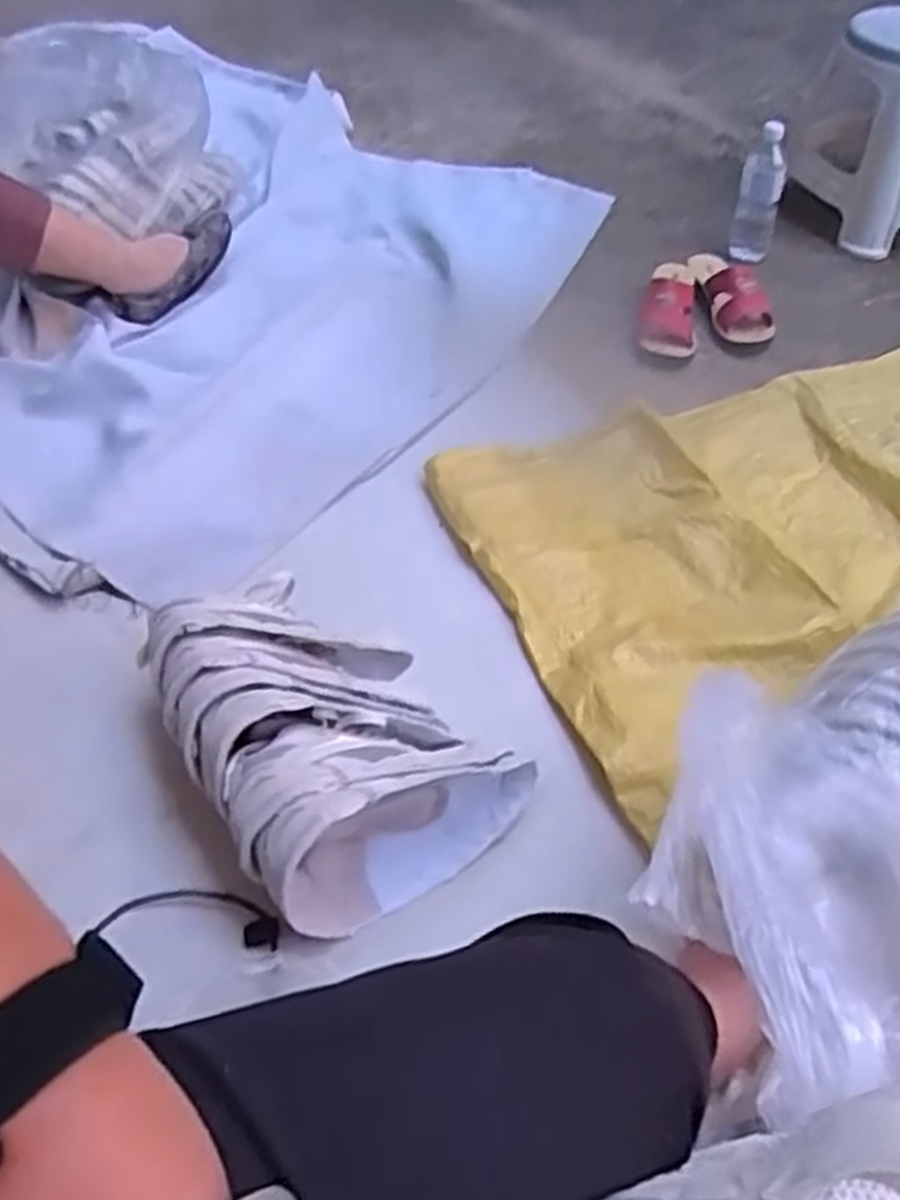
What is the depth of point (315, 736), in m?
0.763
